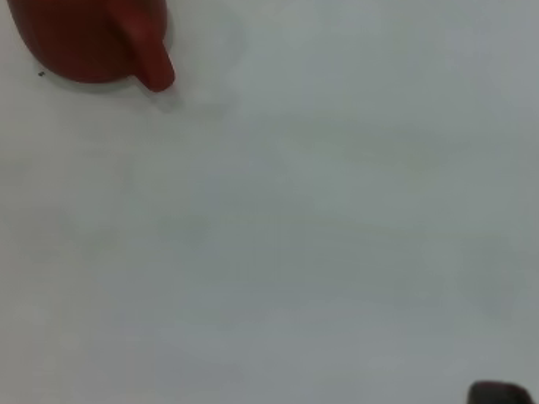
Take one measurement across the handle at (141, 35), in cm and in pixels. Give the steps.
Actual size ≈ 5.5 cm
Opposite edges: (129, 6), (164, 90)
Apparent size = √((164 - 129)² + (90 - 6)²) = 91 px
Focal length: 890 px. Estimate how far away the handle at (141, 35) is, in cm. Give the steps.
Depth = focal length · actual size / apparent size = 890 · 5.5 / 91 = 53.8 cm
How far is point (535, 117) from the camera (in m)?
0.572
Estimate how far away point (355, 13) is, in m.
0.619
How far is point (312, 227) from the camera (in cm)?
53.7
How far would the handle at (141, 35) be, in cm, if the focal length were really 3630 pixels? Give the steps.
Depth = focal length · actual size / apparent size = 3630 · 5.5 / 91 = 219.4 cm
